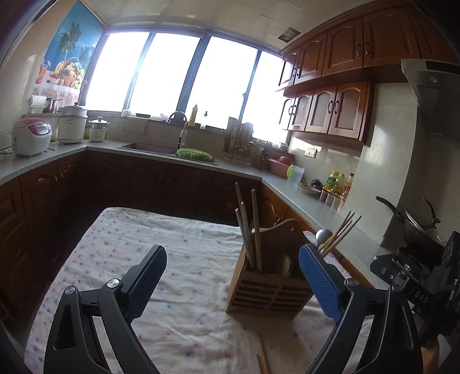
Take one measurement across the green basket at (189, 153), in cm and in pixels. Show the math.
True span ≈ 28.6 cm
Edge pixels: (176, 151), (212, 158)
Span in pixels = √((212 − 176)² + (158 − 151)²) = 37 px
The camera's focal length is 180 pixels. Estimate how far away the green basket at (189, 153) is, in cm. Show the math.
Depth = focal length × true span ÷ span in pixels = 180 × 28.6 ÷ 37 = 139.1 cm
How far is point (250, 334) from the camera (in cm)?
22.7
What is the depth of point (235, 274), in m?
0.269
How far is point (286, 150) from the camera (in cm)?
191.4
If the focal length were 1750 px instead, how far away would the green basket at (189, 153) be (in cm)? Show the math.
Depth = focal length × true span ÷ span in pixels = 1750 × 28.6 ÷ 37 = 1352.7 cm
